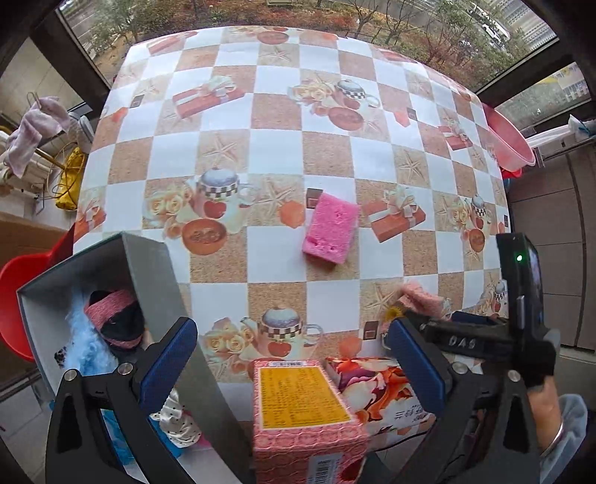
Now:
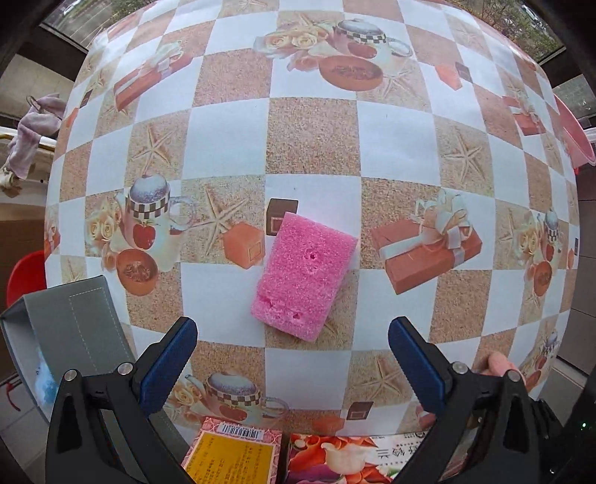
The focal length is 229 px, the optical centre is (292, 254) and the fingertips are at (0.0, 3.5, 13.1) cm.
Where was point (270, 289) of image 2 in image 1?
[316, 233]
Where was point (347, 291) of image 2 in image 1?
[353, 240]
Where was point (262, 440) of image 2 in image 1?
[307, 365]
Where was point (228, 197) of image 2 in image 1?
[282, 186]
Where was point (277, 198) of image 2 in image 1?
[311, 188]
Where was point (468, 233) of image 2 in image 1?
[416, 209]
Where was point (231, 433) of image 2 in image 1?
[281, 366]
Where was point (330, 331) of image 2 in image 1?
[345, 266]
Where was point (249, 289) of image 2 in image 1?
[297, 240]
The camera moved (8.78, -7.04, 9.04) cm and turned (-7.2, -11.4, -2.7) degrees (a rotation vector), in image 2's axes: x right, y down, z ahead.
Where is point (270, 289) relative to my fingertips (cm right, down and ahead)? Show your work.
Match in image 1: (316, 233)
Lens distortion: small
Without the rotation = (316, 233) rotated by (7.2, 11.4, 2.7) degrees = (366, 204)
Disparity in x = 366 - 270 = 96 px
Pixels from centre = 366 - 292 = 74 px
Depth = (focal length * move right - pixels from centre * move ahead) / disparity = (229 * 8.78 - 74 * 9.04) / 96 = (2010.62 - 668.96) / 96 = 1341.66 / 96 = 14.0 cm
Right of the camera = (x - centre x) * depth / focal length = (270 - 292) * 14.0 / 229 = -1.3 cm
Down from the camera = (y - centre y) * depth / focal length = (289 - 254) * 14.0 / 229 = 2.1 cm
Offset = (right, down, depth) - fingertips = (-1.3, 2.1, 14.0) - (0.0, 3.5, 13.1) = (-1.3, -1.4, 0.9) cm
If I closed now, would that point be between the fingertips? maybe
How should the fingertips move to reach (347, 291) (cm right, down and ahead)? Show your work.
Match in image 1: (353, 240)
Lens distortion: small
Without the rotation = (353, 240) rotated by (7.2, 11.4, 2.7) degrees = (408, 213)
Disparity in y = 213 - 291 = -78 px
Pixels from centre = 213 - 254 = -41 px
Depth = (focal length * move down - pixels from centre * move ahead) / disparity = (229 * (-7.04) - (-41) * 9.04) / (-78) = (-1612.16 - (-370.64)) / (-78) = -1241.52 / (-78) = 15.9 cm
Right of the camera ≈ 3.9 cm
Down from the camera ≈ 2.7 cm
Offset = (right, down, depth) - fingertips = (3.9, 2.7, 15.9) - (0.0, 3.5, 13.1) = (3.9, -0.8, 2.8) cm
If I closed now, would that point be between the fingertips? no
